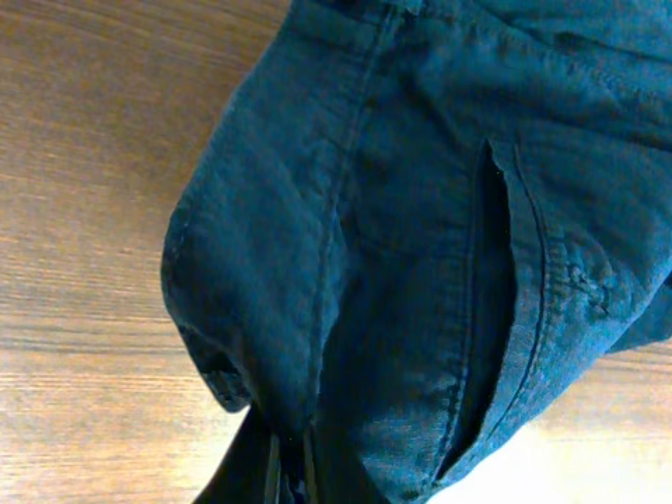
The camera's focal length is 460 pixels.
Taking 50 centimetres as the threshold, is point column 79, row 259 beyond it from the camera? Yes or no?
no
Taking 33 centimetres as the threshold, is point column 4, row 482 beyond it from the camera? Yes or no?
no
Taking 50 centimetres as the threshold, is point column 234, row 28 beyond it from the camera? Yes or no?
no
